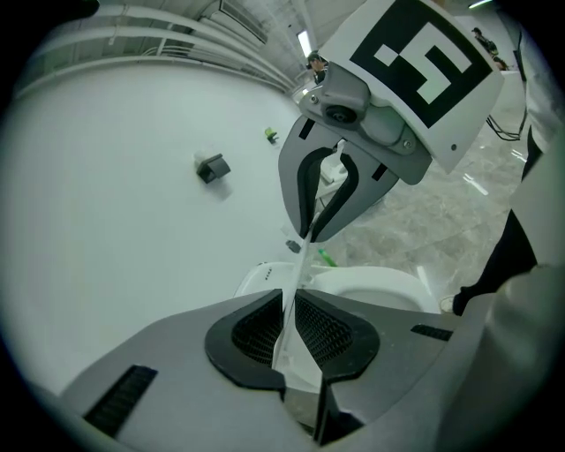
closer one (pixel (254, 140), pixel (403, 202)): Pixel (403, 202)
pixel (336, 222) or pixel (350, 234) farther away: Pixel (350, 234)
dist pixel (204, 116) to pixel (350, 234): 1630mm
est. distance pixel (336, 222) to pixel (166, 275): 687mm
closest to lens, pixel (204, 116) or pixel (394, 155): Pixel (394, 155)
